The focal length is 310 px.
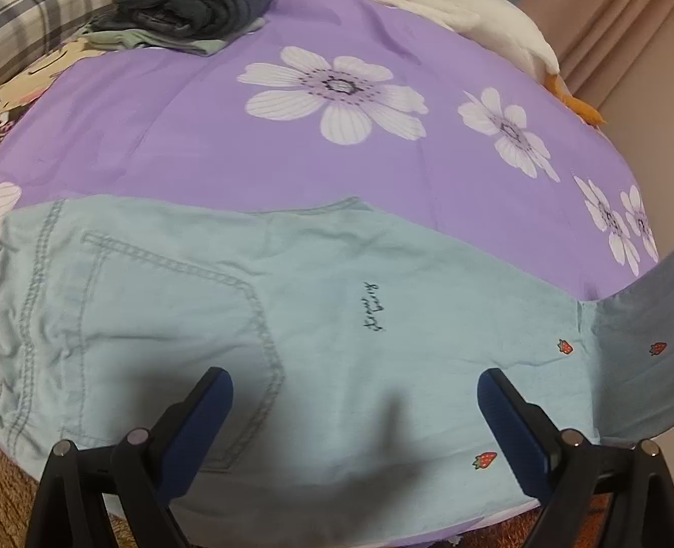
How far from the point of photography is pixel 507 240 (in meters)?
0.276

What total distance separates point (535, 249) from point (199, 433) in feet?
1.119

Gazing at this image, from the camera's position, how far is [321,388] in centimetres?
15.2

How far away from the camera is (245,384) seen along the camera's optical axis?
0.133 metres

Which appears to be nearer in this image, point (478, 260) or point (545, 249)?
point (478, 260)

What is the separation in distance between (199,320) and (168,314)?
0.60 inches

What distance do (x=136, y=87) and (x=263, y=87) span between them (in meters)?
0.141

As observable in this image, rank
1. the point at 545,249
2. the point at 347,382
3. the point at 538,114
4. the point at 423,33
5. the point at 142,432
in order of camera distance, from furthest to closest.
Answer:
the point at 538,114 → the point at 423,33 → the point at 545,249 → the point at 347,382 → the point at 142,432

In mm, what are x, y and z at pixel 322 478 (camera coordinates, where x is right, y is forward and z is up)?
(-9, 129, -99)

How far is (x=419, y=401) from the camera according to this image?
16.4 cm

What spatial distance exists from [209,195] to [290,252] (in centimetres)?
7.7

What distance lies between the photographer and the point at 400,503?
0.131 metres

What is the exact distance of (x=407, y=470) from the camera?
5.58 inches

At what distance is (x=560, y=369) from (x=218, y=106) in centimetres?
38.2

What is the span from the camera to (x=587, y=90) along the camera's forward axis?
1.012m

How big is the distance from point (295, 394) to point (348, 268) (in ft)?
0.271

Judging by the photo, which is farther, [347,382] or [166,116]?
[166,116]

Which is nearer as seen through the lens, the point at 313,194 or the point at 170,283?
the point at 170,283

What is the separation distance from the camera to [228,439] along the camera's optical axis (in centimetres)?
12.2

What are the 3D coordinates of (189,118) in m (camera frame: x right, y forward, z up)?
(-0.132, 0.230, 0.137)

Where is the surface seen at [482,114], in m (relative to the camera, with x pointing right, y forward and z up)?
(0.240, 0.438, 0.272)

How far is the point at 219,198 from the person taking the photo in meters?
0.199

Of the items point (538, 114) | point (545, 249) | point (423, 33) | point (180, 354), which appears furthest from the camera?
point (538, 114)
